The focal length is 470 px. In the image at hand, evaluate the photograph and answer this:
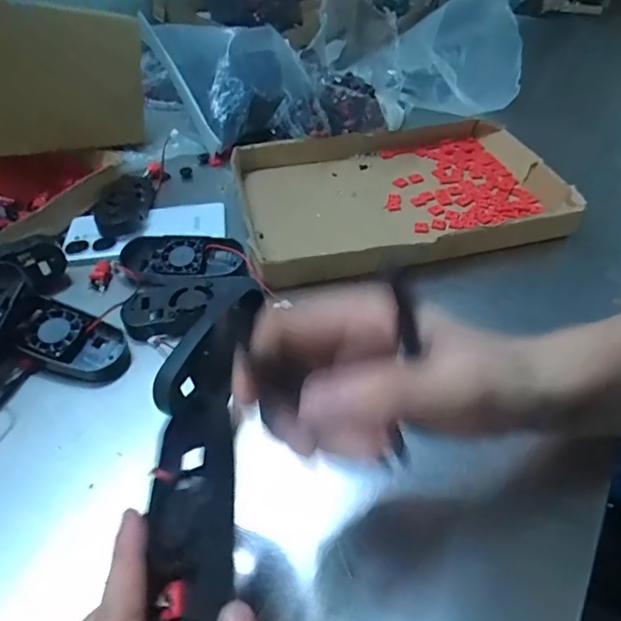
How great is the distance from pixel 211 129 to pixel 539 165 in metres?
0.391

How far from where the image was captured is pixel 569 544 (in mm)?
277

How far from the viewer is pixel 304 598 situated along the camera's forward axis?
29.3 centimetres

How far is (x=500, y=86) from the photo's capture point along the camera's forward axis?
744 mm

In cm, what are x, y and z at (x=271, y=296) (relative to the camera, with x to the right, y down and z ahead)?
(-3.4, -1.2, 41.2)

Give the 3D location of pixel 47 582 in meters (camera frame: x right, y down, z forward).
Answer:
(-0.141, 0.146, 0.254)

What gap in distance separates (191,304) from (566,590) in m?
0.318

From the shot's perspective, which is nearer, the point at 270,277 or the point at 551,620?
the point at 551,620

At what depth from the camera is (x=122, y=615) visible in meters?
0.172

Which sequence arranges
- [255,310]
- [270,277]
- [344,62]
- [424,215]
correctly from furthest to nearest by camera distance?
[344,62], [424,215], [270,277], [255,310]

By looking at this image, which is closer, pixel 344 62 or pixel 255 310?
pixel 255 310

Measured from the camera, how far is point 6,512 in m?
0.295

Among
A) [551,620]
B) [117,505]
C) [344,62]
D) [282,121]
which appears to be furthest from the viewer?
[344,62]

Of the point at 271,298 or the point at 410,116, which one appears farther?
the point at 410,116

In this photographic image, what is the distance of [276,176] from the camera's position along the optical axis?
55.8 cm

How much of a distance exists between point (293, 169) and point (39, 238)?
289 mm

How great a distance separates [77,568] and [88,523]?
0.028 metres

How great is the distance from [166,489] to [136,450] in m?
0.109

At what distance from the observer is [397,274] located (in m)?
0.435

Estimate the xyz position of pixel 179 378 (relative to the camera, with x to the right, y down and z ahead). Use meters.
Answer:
(-0.092, 0.048, 0.331)

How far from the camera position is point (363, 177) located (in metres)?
0.556

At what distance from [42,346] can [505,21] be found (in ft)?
2.228

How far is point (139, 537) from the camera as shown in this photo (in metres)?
0.196
